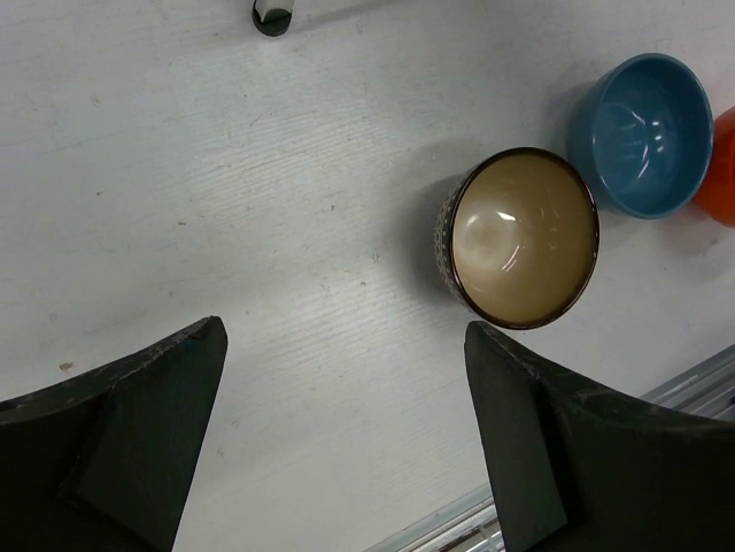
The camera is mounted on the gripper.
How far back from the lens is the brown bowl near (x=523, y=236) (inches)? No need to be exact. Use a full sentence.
The photo places the brown bowl near (x=523, y=236) at a depth of 13 in.
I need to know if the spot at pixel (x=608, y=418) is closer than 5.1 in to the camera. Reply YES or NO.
YES
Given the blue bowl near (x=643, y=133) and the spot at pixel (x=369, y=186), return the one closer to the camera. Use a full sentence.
Between the blue bowl near (x=643, y=133) and the spot at pixel (x=369, y=186), the lens is nearest to the spot at pixel (x=369, y=186).
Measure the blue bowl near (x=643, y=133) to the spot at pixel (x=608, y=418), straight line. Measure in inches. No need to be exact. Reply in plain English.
Straight-line distance, the blue bowl near (x=643, y=133) to the spot at pixel (x=608, y=418): 15 in.
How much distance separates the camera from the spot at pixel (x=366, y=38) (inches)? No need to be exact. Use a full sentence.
Along the camera's viewing axis, the spot at pixel (x=366, y=38) is 12 in out.
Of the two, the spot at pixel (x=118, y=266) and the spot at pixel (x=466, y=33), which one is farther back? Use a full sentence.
Given the spot at pixel (x=118, y=266) and the spot at pixel (x=466, y=33), the farther one from the lens is the spot at pixel (x=466, y=33).
